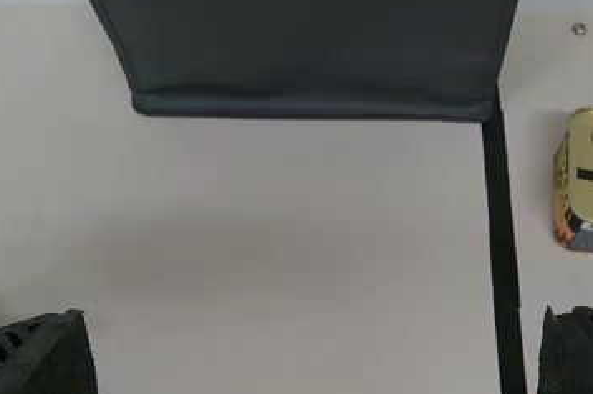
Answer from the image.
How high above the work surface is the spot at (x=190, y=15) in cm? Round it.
10 centimeters.
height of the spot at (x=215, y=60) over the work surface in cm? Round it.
6 centimeters.
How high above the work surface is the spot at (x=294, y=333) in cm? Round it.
0 centimeters.
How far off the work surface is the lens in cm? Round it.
43 centimeters.
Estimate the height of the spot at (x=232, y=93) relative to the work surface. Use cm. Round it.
2 centimeters.
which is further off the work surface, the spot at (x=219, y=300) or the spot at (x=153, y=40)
The spot at (x=153, y=40).
